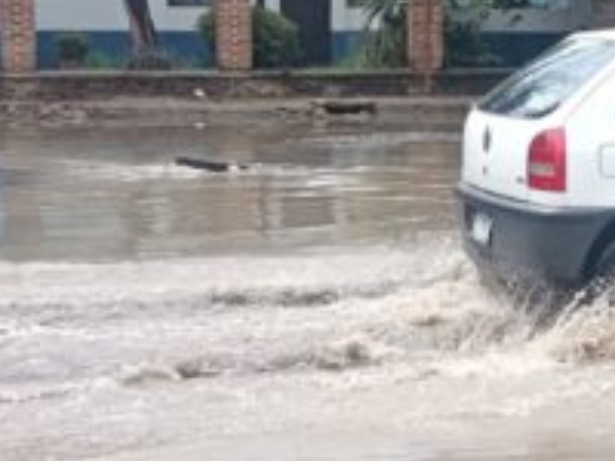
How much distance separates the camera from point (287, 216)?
1421 cm

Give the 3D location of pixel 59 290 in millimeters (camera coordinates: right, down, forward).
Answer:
(-1341, 331, 10384)

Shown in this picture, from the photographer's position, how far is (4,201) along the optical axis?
1527 centimetres

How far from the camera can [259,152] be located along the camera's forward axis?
2030cm

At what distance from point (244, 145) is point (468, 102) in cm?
681

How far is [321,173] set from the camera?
17.7 meters

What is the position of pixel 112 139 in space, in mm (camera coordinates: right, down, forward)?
(-2258, -1065, 22126)

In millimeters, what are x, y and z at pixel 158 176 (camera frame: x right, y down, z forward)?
(-1363, -500, 17446)

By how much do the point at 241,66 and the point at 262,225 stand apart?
1342 centimetres

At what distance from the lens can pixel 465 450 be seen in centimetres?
676

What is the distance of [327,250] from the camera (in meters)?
12.2

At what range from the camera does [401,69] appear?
27849 mm

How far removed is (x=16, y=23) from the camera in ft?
85.3

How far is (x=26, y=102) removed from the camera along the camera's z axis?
83.8 ft
